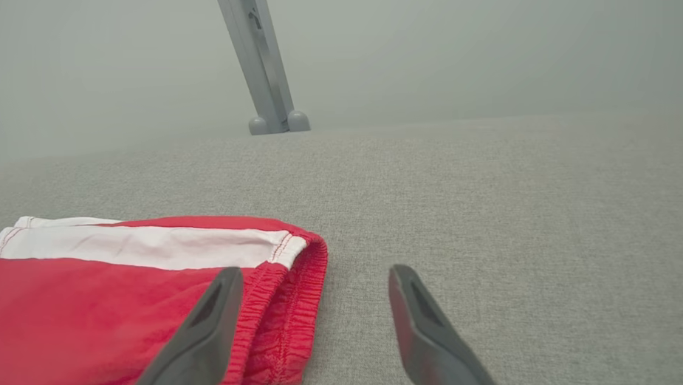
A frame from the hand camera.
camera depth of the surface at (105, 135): 76.2cm
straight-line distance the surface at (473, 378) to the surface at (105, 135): 89.7cm
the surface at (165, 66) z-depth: 63.7cm
